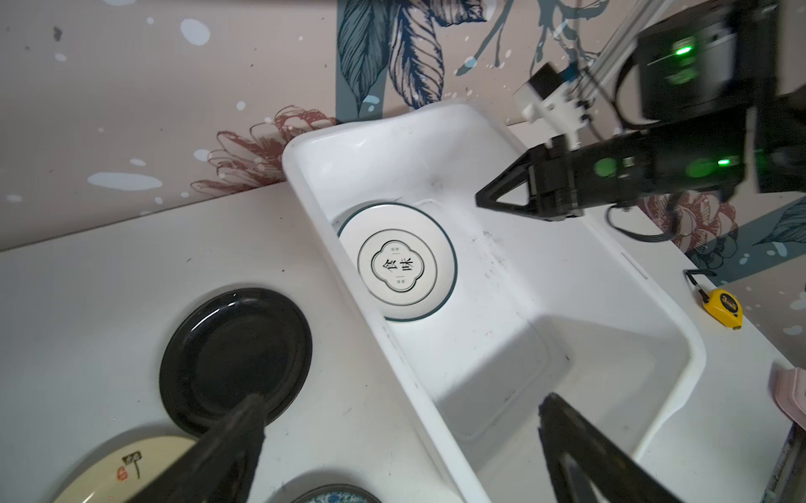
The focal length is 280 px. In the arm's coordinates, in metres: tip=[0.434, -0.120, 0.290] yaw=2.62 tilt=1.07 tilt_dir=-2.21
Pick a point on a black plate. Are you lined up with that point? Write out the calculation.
Black plate: pixel (235, 362)
Where the gripper would land if it went straight down: (347, 438)
Error right in the image: about -0.133 m
Error up in the image: about 0.069 m
Image right, in the arm's axes = (cos(yaw), sin(yaw)) = (cos(2.62), sin(2.62)) = (-0.867, 0.498)
Image up, in the arm's axes = (-sin(yaw), cos(yaw)) = (-0.498, -0.867)
Move = error right * image right + error up * image up = -0.133 * (-0.867, 0.498) + 0.069 * (-0.498, -0.867) = (0.081, -0.126) m
Goal = tip + move = (0.434, -0.120) + (0.081, -0.126) = (0.515, -0.246) m
Distance to move = sqrt(0.081^2 + (-0.126)^2) = 0.150 m
Lined up (within 0.02 m)? 0.150 >= 0.02, so no
